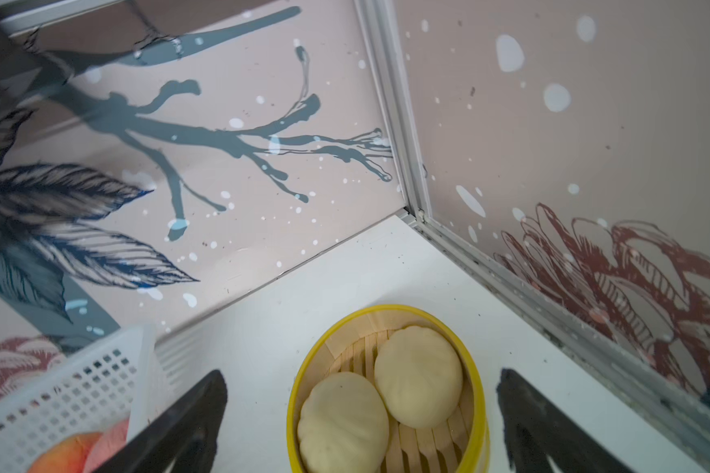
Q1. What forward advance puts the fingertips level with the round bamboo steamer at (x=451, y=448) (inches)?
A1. 2.1

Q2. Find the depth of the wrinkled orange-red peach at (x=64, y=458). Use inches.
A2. 10.1

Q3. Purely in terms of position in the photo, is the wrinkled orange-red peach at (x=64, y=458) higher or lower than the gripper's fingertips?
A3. Lower.

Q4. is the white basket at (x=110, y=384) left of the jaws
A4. Yes.

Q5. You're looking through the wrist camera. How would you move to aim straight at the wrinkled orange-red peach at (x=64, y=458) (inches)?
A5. left by 11.0, then down by 8.2

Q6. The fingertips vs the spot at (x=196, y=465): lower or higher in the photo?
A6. Higher.

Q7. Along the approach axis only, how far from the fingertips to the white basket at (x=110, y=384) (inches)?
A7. 5.8

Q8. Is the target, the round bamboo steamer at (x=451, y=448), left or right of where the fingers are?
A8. right

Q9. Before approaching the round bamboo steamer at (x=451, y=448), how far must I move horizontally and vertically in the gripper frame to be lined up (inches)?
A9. right by 2.7, then down by 5.7

